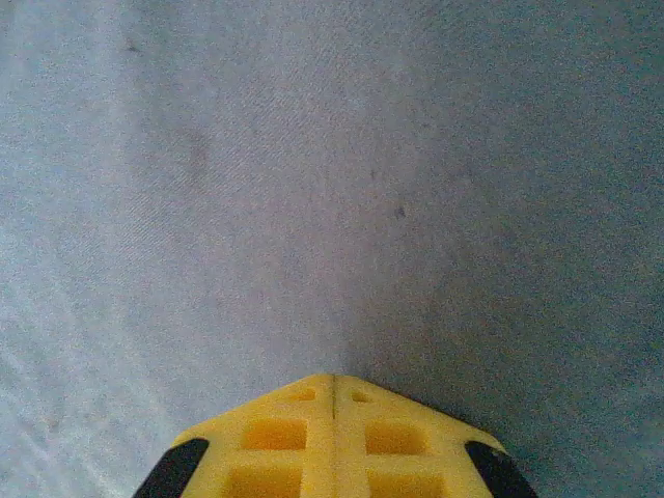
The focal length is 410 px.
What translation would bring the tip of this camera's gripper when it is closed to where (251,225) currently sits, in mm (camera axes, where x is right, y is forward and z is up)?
(-20, 4, 39)

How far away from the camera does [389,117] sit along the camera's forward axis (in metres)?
0.075

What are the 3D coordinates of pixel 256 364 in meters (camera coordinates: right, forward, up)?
(-0.020, 0.114, -0.032)

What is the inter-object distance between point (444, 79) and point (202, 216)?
6.6 cm

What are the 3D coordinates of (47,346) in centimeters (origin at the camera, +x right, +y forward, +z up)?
(-12.0, 17.2, -4.1)

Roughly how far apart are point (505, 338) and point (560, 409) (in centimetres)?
1.7

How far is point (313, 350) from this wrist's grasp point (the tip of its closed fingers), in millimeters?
13

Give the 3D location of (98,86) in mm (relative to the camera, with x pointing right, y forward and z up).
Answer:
(-61, 106, 43)

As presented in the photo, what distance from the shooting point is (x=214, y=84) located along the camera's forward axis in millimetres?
90

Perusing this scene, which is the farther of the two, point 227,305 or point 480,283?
point 227,305

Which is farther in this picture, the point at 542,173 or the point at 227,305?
the point at 227,305

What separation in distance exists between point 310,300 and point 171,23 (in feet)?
0.228

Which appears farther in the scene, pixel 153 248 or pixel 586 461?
pixel 153 248

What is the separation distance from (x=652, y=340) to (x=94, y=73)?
0.135 m

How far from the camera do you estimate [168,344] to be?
130mm

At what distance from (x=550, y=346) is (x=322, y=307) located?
0.048 meters

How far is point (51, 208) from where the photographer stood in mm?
135

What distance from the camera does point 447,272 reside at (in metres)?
0.079

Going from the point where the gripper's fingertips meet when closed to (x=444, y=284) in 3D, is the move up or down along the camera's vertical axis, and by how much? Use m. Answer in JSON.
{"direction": "up", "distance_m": 0.027}

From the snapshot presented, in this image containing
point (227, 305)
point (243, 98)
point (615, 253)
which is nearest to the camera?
point (615, 253)

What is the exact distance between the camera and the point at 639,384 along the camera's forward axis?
7.0 cm

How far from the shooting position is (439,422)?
6.9 centimetres

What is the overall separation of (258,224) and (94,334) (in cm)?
9.5

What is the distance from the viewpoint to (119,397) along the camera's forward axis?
0.157 metres

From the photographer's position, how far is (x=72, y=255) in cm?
13.9

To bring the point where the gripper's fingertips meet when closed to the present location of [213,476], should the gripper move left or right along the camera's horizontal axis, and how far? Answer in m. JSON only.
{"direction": "left", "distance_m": 0.017}

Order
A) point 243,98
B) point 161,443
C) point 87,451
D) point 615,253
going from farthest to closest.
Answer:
point 87,451, point 161,443, point 243,98, point 615,253
